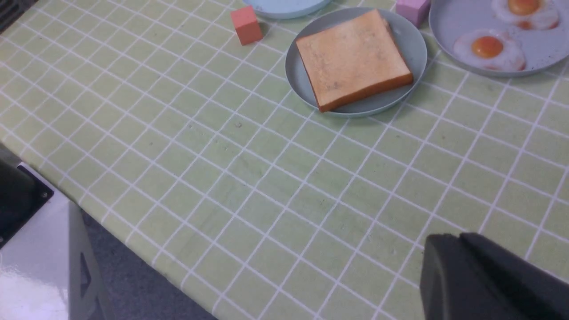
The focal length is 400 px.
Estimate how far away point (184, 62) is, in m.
0.62
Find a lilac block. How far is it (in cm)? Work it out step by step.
Position in the image: (418, 14)
Edge pixels: (397, 13), (427, 13)
Size in the image = 427 - 397 = 30 px
Real size ≈ 4.2 cm
Distance from the camera = focal length * real size / size in the image = 400 * 4.2 / 30 = 56.0 cm
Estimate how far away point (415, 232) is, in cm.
43.6
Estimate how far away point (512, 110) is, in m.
0.49
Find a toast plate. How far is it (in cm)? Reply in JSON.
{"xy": [410, 40], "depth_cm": 55.6}
